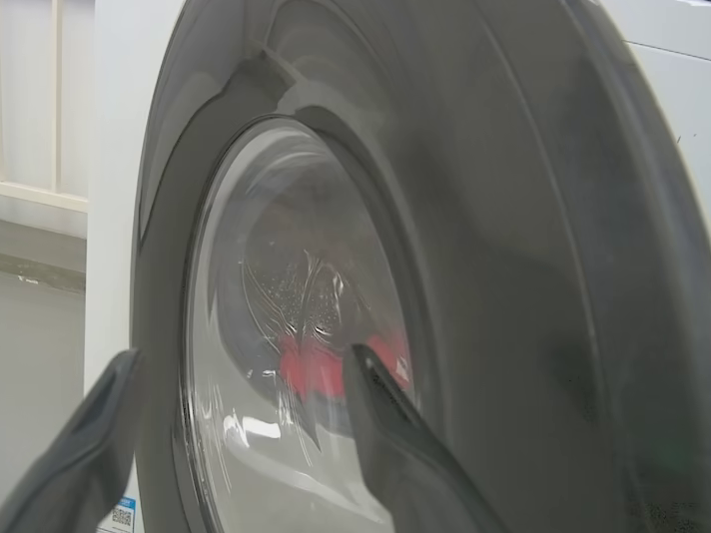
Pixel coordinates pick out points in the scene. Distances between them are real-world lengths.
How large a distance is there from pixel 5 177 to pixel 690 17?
1.27 metres

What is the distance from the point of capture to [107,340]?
46.0cm

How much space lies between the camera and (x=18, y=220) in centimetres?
112.7

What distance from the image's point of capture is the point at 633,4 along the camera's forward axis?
14.92 inches

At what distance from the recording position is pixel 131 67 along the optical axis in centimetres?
38.2

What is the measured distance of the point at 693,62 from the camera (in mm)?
389

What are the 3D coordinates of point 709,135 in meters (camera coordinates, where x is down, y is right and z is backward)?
(-0.098, 0.262, -0.404)

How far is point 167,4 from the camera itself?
1.209 ft

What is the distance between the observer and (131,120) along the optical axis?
1.293 feet

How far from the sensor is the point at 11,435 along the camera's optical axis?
0.71m

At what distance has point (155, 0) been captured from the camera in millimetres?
368

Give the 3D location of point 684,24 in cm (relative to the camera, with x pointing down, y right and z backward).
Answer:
(-17.4, 23.4, -38.3)

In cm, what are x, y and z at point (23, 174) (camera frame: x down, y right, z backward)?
(-22.8, -80.0, -104.1)
